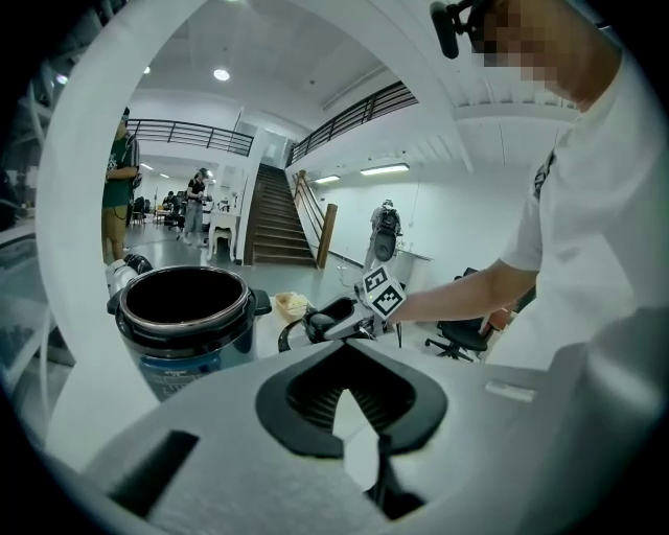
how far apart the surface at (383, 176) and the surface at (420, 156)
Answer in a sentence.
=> The surface at (383, 176) and the surface at (420, 156) sit about 1.10 m from each other.
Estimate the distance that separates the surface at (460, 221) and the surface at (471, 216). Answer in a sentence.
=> The surface at (471, 216) lies at a distance from the surface at (460, 221) of about 0.21 m.
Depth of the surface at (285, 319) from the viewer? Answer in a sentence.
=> Seen from the camera, the surface at (285, 319) lies at a depth of 0.55 m.
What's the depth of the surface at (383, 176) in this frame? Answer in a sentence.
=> From the look of it, the surface at (383, 176) is 3.43 m from the camera.
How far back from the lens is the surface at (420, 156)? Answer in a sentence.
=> The surface at (420, 156) has a depth from the camera of 2.45 m.
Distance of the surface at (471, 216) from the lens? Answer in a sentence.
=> From where the picture was taken, the surface at (471, 216) is about 2.10 m away.
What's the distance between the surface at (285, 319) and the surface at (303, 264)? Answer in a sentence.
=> In the real scene, the surface at (285, 319) and the surface at (303, 264) are separated by 2.59 m, point to point.
